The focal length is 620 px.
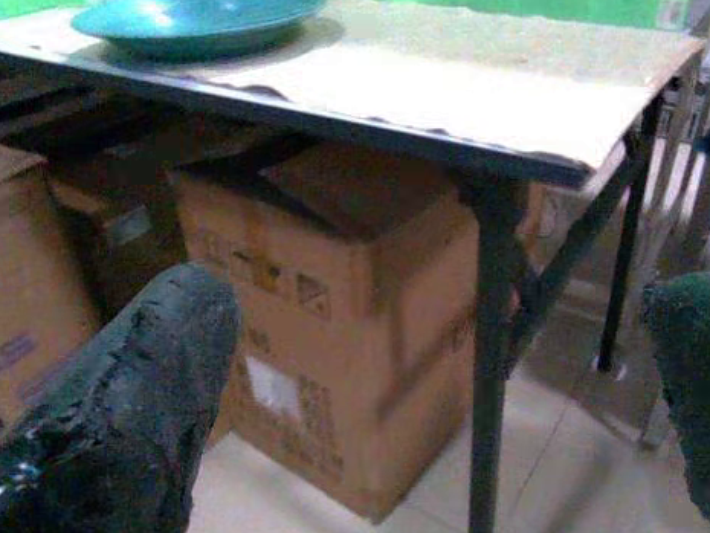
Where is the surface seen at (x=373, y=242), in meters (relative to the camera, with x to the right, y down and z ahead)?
(0.020, -0.025, 0.638)

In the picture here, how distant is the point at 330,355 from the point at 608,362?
58.1 centimetres

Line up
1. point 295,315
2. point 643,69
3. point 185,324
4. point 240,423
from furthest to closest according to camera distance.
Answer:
point 240,423, point 295,315, point 643,69, point 185,324

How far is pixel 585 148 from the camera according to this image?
351 mm

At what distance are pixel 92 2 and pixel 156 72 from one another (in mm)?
310

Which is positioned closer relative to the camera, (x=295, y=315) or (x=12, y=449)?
(x=12, y=449)

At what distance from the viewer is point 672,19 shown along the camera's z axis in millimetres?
539

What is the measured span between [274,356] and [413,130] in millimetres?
519

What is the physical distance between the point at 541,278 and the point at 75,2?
614 mm

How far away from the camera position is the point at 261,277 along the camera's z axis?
77.1 centimetres

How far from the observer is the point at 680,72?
0.463 m

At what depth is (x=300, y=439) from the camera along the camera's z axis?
0.908 meters

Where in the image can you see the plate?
(203, 17)

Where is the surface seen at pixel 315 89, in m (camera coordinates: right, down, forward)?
(-0.029, -0.132, 0.464)

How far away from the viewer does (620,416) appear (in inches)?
39.53

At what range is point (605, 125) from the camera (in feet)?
1.234

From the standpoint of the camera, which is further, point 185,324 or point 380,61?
point 380,61

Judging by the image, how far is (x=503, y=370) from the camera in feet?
1.711
